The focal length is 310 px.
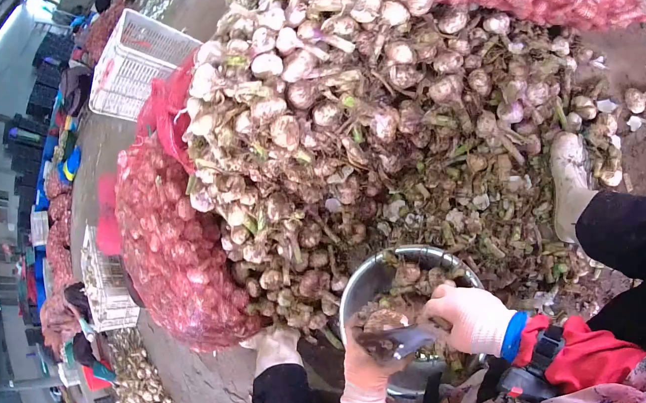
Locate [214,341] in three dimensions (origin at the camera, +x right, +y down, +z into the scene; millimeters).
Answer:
(-330, 378, 774)

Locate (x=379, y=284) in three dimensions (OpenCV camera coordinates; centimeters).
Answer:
(12.7, 19.3, 68.8)

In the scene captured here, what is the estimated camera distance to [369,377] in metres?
0.334

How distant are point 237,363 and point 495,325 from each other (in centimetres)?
102.9

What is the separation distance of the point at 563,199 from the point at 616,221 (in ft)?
0.692

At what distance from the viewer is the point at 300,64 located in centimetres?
50.3

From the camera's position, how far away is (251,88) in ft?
1.572

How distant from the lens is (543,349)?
244 mm

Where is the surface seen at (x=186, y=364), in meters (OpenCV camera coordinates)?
(-0.702, 0.730, 1.214)

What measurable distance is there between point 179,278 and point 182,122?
1.224 feet

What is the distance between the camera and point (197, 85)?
45.1 centimetres

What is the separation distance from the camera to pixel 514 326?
0.917 ft

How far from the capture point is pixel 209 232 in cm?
80.8

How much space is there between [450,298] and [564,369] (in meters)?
0.170

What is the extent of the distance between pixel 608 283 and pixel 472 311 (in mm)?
477

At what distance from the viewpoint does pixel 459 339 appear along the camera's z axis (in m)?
0.316

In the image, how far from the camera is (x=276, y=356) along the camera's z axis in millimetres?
710
